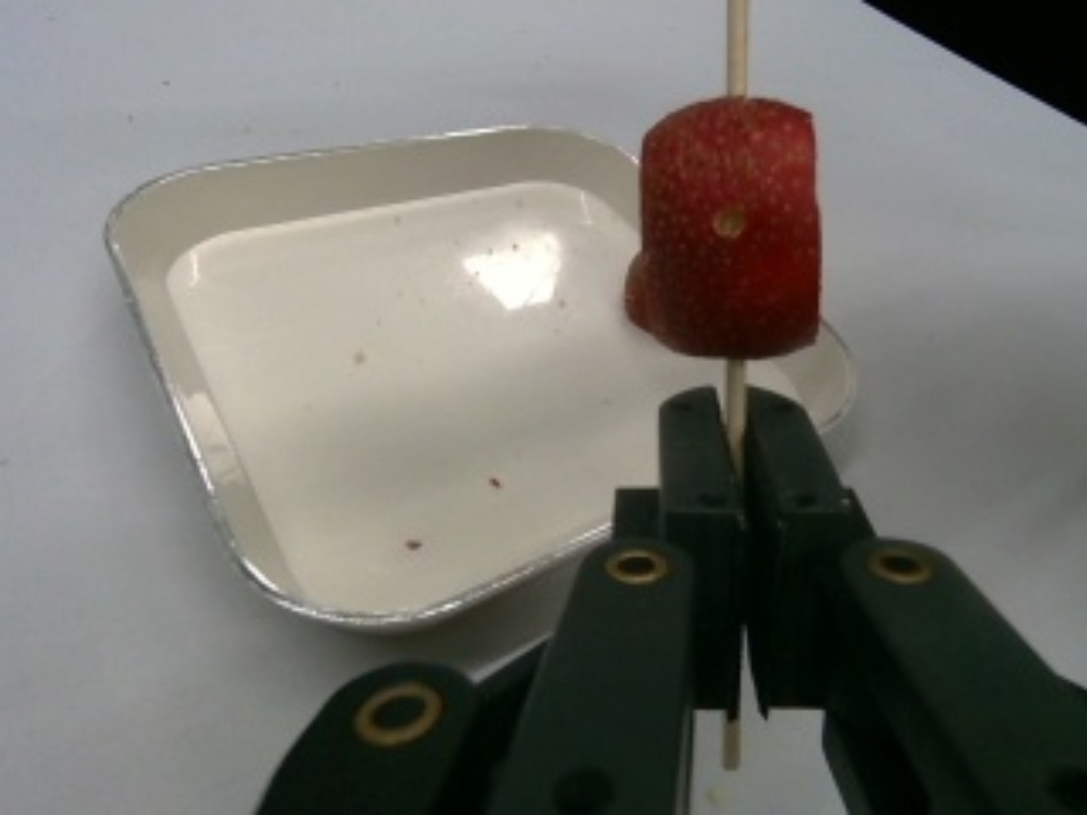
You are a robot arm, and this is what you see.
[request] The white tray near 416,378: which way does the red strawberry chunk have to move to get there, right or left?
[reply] Left.
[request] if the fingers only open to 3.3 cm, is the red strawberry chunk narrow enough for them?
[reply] Yes.
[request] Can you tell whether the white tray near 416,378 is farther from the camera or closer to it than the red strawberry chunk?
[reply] Farther.
